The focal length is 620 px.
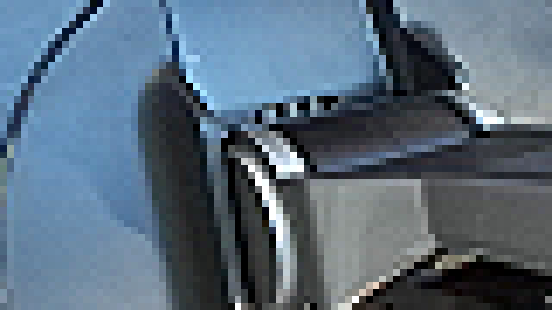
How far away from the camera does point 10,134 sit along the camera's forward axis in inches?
14.34

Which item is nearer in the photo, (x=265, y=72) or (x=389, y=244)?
(x=389, y=244)

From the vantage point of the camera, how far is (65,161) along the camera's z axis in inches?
14.89

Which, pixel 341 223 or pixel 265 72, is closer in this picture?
pixel 341 223

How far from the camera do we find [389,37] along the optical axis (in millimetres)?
510

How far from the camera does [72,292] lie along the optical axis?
0.374 metres

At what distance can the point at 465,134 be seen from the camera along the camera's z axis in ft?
1.287

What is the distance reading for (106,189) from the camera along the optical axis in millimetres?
389

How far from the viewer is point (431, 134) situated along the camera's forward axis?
38.4 centimetres

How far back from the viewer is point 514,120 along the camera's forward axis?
21.48 inches

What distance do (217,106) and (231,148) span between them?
0.275 ft

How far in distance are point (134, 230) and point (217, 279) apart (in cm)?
6.5

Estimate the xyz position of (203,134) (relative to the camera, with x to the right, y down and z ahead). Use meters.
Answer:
(-0.045, -0.013, 0.378)

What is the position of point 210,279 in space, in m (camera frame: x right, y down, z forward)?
(-0.044, 0.083, 0.411)

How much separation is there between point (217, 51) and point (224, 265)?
155 mm

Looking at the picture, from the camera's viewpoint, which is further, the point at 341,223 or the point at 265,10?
the point at 265,10

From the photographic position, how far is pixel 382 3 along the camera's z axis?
1.670ft

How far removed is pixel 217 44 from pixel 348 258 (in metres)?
0.200

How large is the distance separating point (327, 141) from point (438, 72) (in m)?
0.179

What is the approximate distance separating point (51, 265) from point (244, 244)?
11.8cm

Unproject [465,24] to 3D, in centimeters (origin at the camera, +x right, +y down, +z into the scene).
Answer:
(16.0, -11.1, 53.0)
